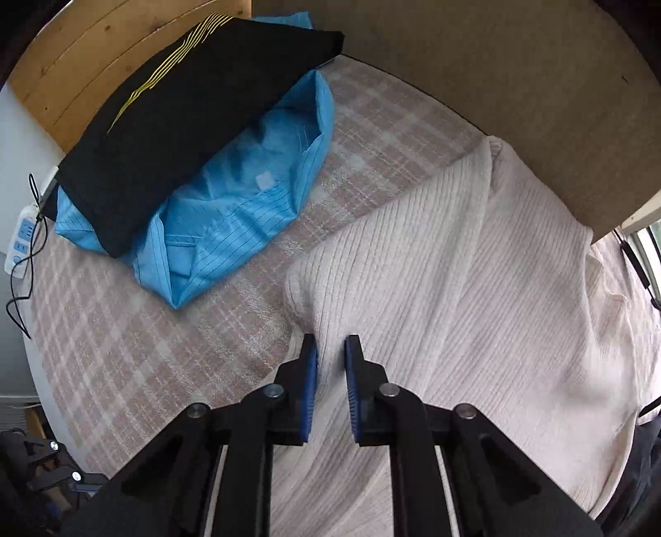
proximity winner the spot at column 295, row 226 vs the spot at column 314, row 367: spot at column 314, row 367
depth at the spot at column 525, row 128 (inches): 5.3
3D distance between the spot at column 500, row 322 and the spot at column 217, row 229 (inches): 8.1
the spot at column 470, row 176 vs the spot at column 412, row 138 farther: spot at column 412, row 138
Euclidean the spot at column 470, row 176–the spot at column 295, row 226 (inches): 5.4
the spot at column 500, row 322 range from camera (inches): 5.7
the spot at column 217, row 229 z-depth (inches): 6.4
